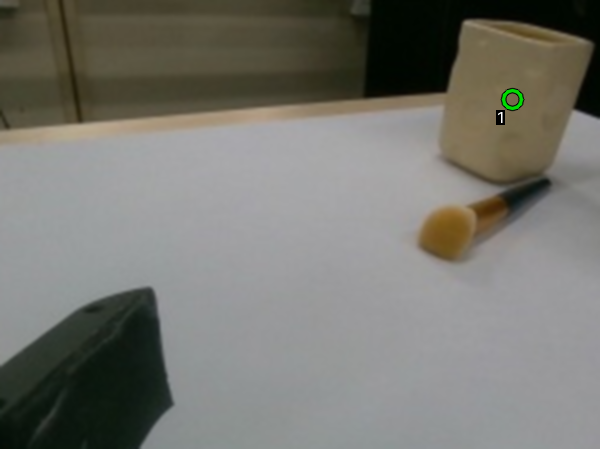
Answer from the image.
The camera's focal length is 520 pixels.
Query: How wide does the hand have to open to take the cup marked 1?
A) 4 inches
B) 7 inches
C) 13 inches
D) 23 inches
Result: A
